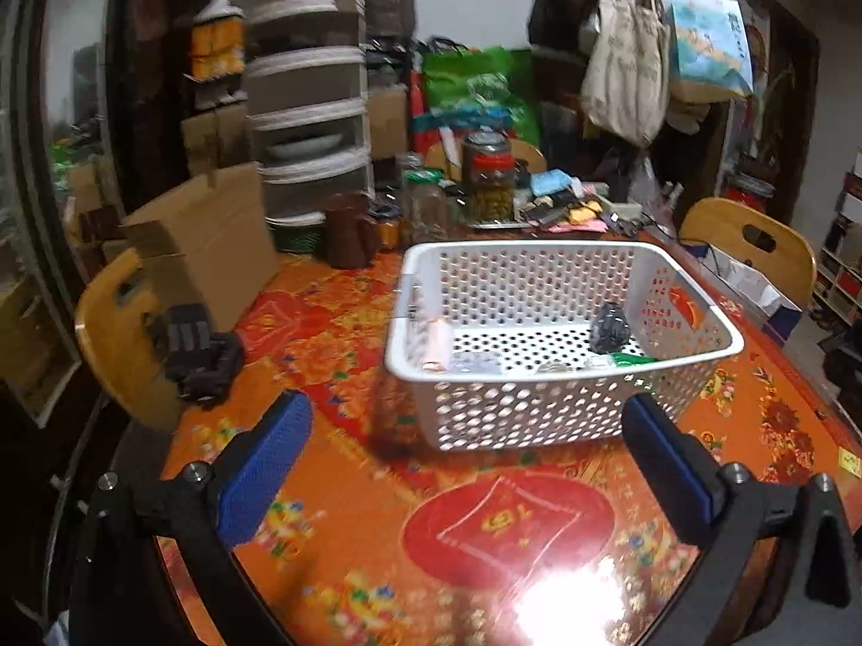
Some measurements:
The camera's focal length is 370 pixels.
Someone directly behind the camera, looking where it looks, wants to face the cardboard box at (x=203, y=244). Should they turn left or right? Return JSON.
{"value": "left"}
From one position equally far from both, which of the brown mug at (x=352, y=238) or the white basket at (x=517, y=300) would still fit entirely in the frame at a tighter zoom? Return JSON.
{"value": "the brown mug"}
If this photo were placed immediately to the left of another photo, would the cardboard box at (x=203, y=244) be closer to the join than to this photo's outer edge? Return JSON.
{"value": "no"}
